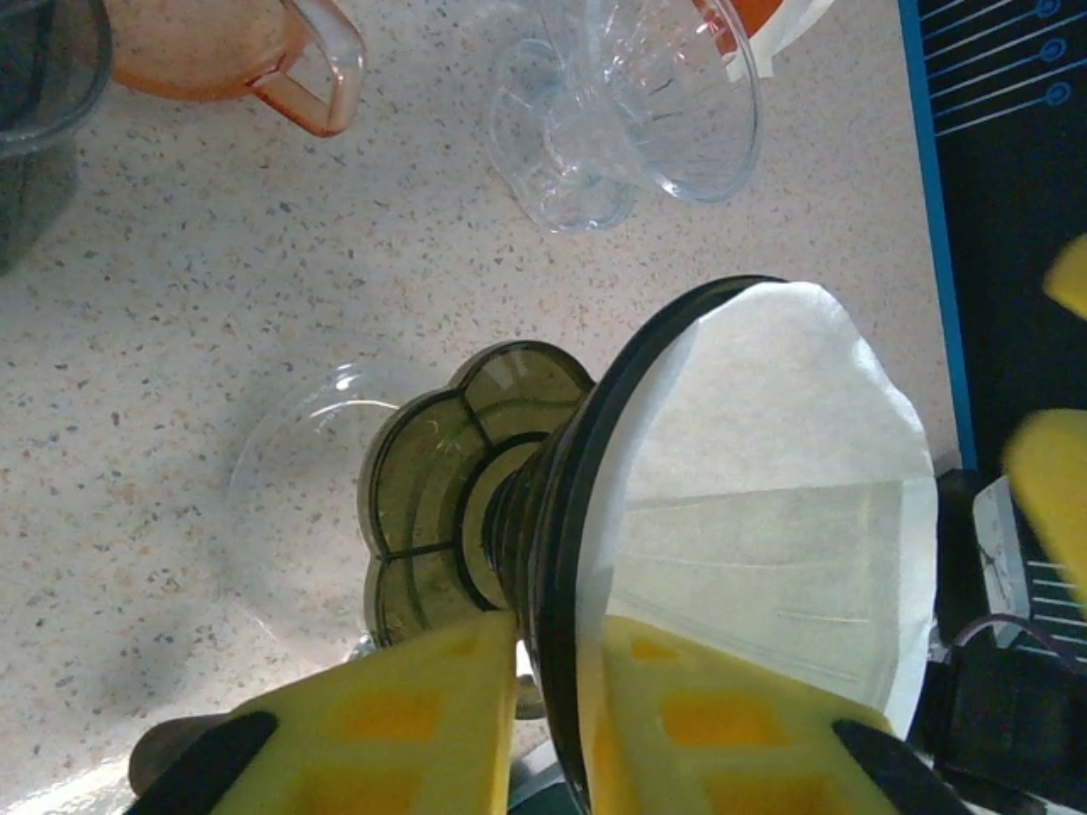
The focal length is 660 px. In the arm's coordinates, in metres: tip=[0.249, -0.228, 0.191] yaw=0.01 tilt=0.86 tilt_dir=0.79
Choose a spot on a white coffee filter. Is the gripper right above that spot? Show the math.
White coffee filter: at (765, 459)
Spot straight below the gripper: (230, 537)
Error right in the image ≈ 0.068 m
Error up in the image ≈ 0.027 m
Image right, in the arm's axes = (cos(yaw), sin(yaw)) = (cos(0.01), sin(0.01)) = (1.000, 0.010)
Image up, in the arm's axes = (-sin(yaw), cos(yaw)) = (-0.010, 1.000)
Move = error right × image right + error up × image up = 0.068 × (1.000, 0.010) + 0.027 × (-0.010, 1.000) = (0.068, 0.028) m
Target = tip + move = (0.249, -0.228) + (0.068, 0.028) = (0.317, -0.200) m
Distance to move = √(0.068² + 0.028²) = 0.074 m
Lined up (within 0.02 m)? 0.074 ≥ 0.02, so no
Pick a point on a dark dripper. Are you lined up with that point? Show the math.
Dark dripper: at (450, 510)
Spot straight below the gripper: (230, 537)
Error right in the image ≈ 0.022 m
Error up in the image ≈ 0.015 m
Image right, in the arm's axes = (cos(yaw), sin(yaw)) = (cos(0.01), sin(0.01)) = (1.000, 0.010)
Image up, in the arm's axes = (-sin(yaw), cos(yaw)) = (-0.010, 1.000)
Move = error right × image right + error up × image up = 0.022 × (1.000, 0.010) + 0.015 × (-0.010, 1.000) = (0.022, 0.015) m
Target = tip + move = (0.249, -0.228) + (0.022, 0.015) = (0.271, -0.213) m
Distance to move = √(0.022² + 0.015²) = 0.027 m
Lined up (within 0.02 m)? 0.027 ≥ 0.02, so no
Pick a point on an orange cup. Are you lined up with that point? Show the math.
Orange cup: at (238, 51)
Spot straight below the gripper: (230, 537)
Error right in the image ≈ -0.007 m
Error up in the image ≈ 0.175 m
Image right, in the arm's axes = (cos(yaw), sin(yaw)) = (cos(0.01), sin(0.01)) = (1.000, 0.010)
Image up, in the arm's axes = (-sin(yaw), cos(yaw)) = (-0.010, 1.000)
Move = error right × image right + error up × image up = -0.007 × (1.000, 0.010) + 0.175 × (-0.010, 1.000) = (-0.009, 0.175) m
Target = tip + move = (0.249, -0.228) + (-0.009, 0.175) = (0.240, -0.053) m
Distance to move = √((-0.009)² + 0.175²) = 0.175 m
Lined up (within 0.02 m)? 0.175 ≥ 0.02, so no
